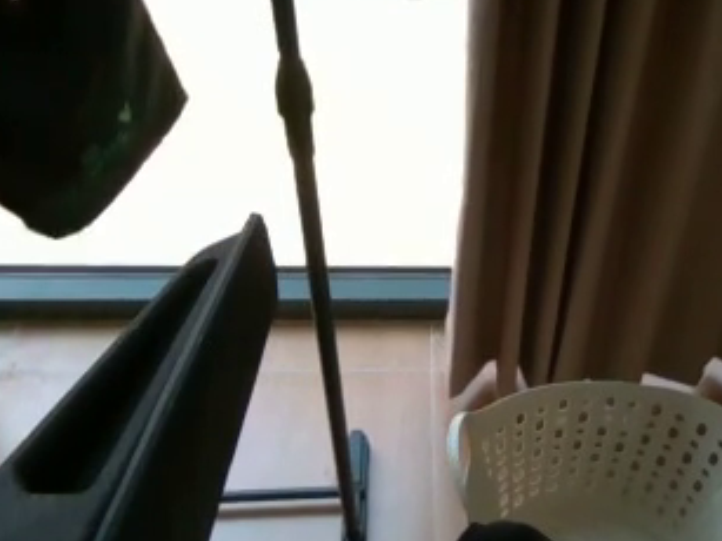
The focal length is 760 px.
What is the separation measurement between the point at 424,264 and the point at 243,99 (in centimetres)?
47.2

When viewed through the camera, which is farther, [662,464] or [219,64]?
[219,64]

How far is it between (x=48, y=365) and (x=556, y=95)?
1.075 meters

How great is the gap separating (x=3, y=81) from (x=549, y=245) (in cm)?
72.8

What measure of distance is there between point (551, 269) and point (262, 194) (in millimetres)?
637

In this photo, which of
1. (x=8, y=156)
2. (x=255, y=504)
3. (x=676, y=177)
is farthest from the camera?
(x=255, y=504)

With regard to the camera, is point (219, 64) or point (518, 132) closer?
point (518, 132)

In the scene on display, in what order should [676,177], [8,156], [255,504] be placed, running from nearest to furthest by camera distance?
1. [8,156]
2. [676,177]
3. [255,504]

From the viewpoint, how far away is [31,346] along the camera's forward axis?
1570 mm

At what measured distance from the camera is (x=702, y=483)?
1.055m

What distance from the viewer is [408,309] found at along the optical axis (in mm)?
1550

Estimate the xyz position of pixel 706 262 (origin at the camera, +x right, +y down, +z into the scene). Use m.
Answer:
(0.558, -0.015, 1.165)

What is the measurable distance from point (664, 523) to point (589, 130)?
627 mm

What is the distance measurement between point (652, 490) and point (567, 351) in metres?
0.271

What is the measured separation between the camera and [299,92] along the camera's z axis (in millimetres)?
686

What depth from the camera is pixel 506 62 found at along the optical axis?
3.163ft

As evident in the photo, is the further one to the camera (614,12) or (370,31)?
(370,31)

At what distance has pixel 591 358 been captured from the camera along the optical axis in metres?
1.314

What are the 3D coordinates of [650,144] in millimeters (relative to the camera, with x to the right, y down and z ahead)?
(401, -177, 1016)

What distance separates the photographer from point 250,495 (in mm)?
1288

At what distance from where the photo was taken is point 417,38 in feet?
4.143

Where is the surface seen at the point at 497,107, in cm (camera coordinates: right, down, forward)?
(18.2, -21.8, 100.6)

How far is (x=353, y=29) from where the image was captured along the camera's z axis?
1.267 meters
